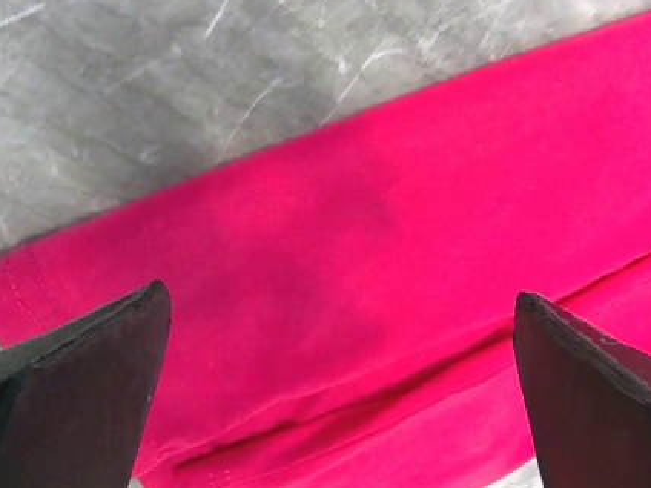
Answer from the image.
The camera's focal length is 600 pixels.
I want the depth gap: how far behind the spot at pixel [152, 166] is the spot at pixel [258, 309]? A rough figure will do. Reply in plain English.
Something like 30 millimetres.
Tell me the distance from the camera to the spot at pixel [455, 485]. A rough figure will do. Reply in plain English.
Looks like 302 millimetres.
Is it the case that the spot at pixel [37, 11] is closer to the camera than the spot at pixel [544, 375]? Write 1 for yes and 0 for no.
0
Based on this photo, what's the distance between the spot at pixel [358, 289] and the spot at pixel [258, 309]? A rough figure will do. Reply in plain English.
~38 millimetres
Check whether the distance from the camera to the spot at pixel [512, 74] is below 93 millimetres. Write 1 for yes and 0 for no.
0
